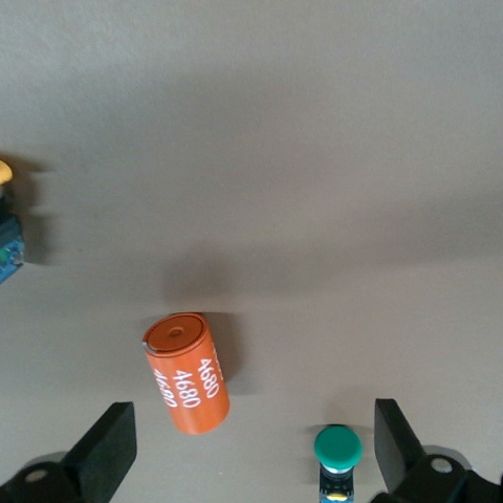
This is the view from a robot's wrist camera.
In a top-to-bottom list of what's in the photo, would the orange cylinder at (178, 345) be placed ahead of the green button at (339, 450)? yes
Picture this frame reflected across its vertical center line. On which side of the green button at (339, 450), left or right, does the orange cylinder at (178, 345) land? right
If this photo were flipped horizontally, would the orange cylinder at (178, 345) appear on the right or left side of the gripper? right
